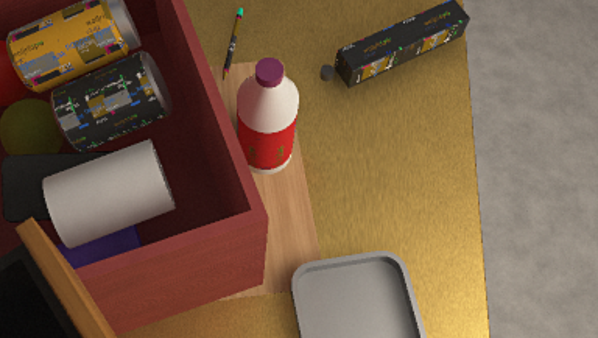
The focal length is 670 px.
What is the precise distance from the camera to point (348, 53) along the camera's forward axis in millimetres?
890

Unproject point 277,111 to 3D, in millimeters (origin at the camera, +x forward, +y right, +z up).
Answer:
(727, -23, 62)

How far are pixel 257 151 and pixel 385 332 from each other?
0.25 meters

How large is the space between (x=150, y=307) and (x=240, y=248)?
0.14 meters

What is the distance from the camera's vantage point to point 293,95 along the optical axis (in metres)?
0.74

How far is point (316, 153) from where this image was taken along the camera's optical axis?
874 mm

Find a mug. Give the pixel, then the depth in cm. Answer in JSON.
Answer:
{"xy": [108, 193], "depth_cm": 63.5}

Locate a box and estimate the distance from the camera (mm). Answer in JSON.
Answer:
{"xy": [401, 42], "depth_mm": 903}

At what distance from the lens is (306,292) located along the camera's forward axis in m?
0.79

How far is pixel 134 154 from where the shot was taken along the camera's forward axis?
65.0 cm

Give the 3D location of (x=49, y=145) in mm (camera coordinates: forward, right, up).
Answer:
(789, -302, 27)

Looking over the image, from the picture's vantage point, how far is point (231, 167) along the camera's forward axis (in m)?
0.65

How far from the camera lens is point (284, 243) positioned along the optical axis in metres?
0.82

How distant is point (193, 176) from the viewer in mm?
843

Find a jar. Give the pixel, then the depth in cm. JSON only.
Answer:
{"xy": [72, 41], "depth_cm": 67.6}
